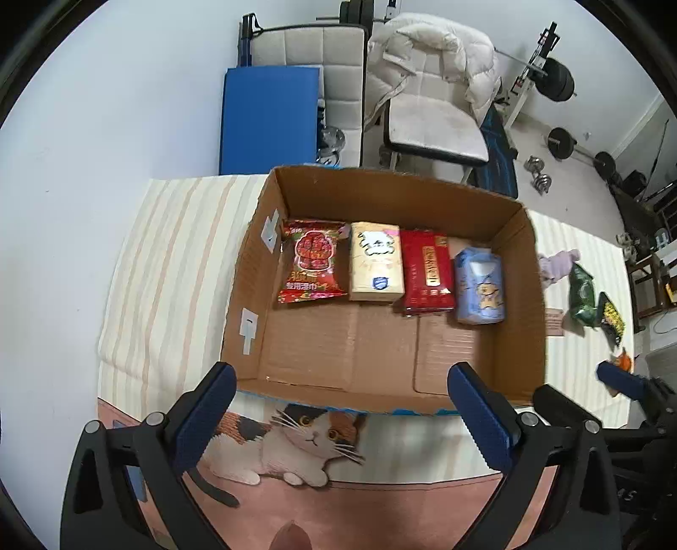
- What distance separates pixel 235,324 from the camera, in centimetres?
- 23 cm
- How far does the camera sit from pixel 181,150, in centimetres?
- 46 cm
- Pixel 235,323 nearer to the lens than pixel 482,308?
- yep
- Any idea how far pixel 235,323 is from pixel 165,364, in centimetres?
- 19 cm
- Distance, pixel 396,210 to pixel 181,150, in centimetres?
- 52 cm
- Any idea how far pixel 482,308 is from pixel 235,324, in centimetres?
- 29 cm
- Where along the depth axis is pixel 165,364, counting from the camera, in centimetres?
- 30 cm
